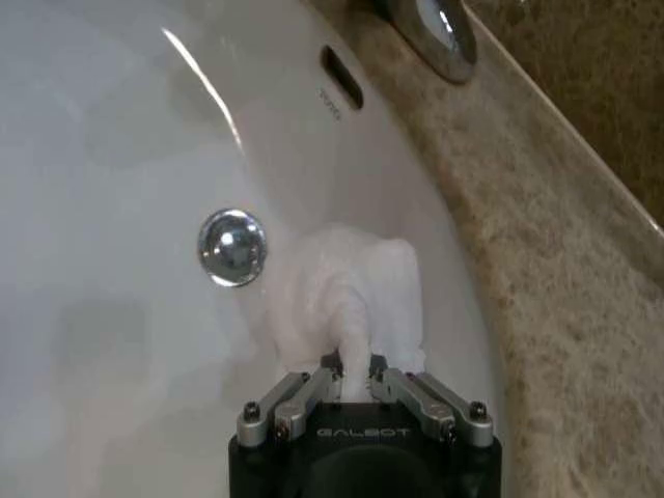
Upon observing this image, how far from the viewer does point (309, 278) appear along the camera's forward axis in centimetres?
20.8

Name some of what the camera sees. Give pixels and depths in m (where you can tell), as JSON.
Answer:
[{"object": "white towel", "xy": [348, 297], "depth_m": 0.197}, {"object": "drain", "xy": [232, 247]}]

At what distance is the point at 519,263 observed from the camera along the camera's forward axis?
17.9 cm

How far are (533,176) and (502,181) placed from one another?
2.5 centimetres

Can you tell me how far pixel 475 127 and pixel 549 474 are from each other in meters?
0.15

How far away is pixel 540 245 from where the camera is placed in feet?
0.61

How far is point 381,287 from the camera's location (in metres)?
0.21

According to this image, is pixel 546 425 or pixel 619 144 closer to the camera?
pixel 546 425

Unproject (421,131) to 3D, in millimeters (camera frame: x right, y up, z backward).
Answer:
(54, 58, -213)

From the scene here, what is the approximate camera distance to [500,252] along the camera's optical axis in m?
0.18

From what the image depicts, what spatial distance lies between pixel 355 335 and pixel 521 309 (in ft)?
0.28

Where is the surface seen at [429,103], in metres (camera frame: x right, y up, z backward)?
(0.060, 0.073, -0.217)

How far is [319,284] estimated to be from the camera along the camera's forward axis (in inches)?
8.15

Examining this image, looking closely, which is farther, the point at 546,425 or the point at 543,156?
the point at 543,156

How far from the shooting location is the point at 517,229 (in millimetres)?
189

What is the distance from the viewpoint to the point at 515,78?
0.25 meters

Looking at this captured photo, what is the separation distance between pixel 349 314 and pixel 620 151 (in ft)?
0.68
